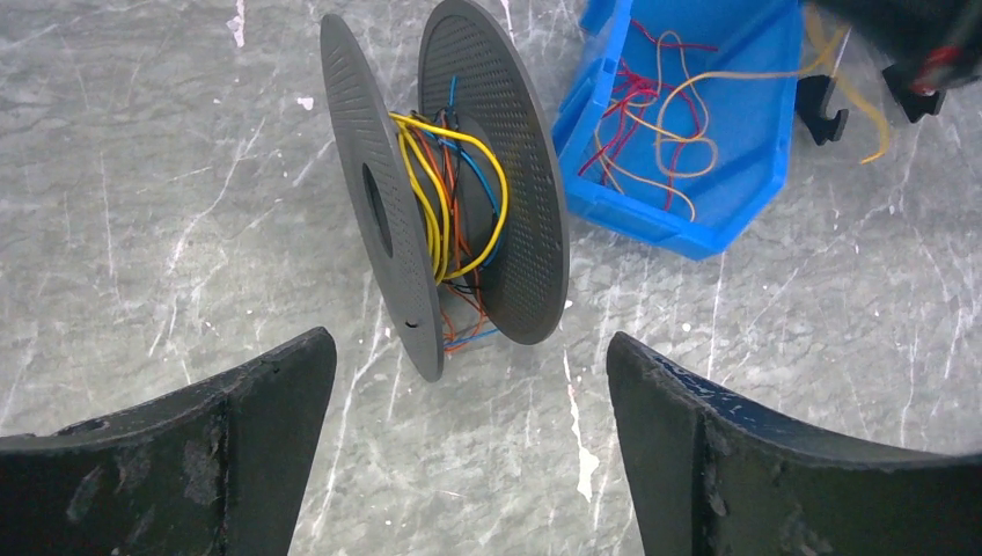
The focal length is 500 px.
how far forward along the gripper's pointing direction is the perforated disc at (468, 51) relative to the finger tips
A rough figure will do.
I'd say 17 centimeters.

